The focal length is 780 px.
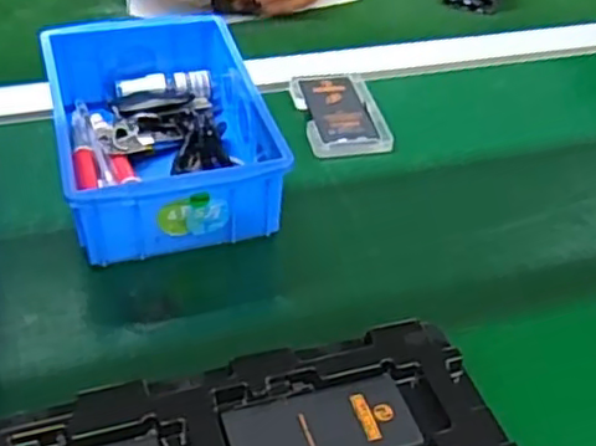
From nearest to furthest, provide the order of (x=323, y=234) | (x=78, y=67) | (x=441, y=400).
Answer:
(x=441, y=400), (x=323, y=234), (x=78, y=67)

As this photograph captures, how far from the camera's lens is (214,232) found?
0.50m

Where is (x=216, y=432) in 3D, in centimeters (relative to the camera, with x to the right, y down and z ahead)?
(-3.8, 9.9, 37.1)

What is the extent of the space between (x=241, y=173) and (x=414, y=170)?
0.569ft

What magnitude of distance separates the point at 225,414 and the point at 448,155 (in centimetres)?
31.7

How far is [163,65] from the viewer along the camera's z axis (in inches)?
24.83

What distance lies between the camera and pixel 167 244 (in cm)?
49.5

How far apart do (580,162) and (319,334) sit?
29.6 centimetres

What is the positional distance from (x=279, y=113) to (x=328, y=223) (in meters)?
0.14

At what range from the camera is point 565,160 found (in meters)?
0.62

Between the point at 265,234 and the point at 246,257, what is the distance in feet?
0.06

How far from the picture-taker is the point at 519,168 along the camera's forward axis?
0.62 meters

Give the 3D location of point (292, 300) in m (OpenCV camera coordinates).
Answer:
(-0.003, 0.047, 0.481)

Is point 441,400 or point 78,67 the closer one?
point 441,400

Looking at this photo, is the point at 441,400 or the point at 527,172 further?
the point at 527,172

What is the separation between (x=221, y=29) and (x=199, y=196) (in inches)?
7.16

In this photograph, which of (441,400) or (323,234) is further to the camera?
(323,234)

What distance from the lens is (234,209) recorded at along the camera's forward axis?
0.49m

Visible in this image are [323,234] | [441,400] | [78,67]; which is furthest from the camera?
[78,67]

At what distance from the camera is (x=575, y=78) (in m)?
0.70

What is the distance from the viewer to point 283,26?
29.87 inches

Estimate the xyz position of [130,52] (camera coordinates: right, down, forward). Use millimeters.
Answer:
(-130, -133, 620)

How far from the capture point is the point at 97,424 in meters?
0.37
